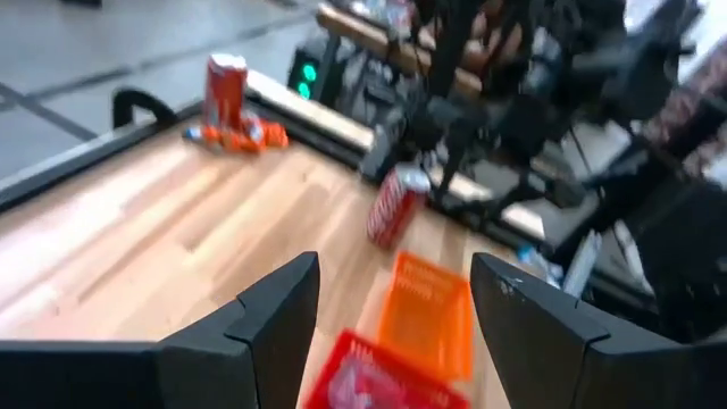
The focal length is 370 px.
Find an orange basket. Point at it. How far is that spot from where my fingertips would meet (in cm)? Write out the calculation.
Where the fingertips would meet: at (399, 272), depth ≈ 11.0 cm
Orange basket: at (425, 325), depth ≈ 50.2 cm
Forward = object depth - fingertip depth = 50.2 - 11.0 = 39.2 cm
Right of the fingertips ≈ 7.1 cm
Down from the fingertips ≈ 14.2 cm
Straight-line distance = √(forward² + right² + down²) = √(39.2² + 7.1² + 14.2²) = 42.3 cm
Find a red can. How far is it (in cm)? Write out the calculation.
Pixel: (404, 189)
Edge pixels: (372, 240), (419, 168)
Apparent size = √((419 - 372)² + (240 - 168)²) = 86 px
Physical size ≈ 13.2 cm
Depth = focal length · physical size / apparent size = 370 · 13.2 / 86 = 56.8 cm
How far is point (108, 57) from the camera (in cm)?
225.5
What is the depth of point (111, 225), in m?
0.443
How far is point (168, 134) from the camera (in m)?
0.600
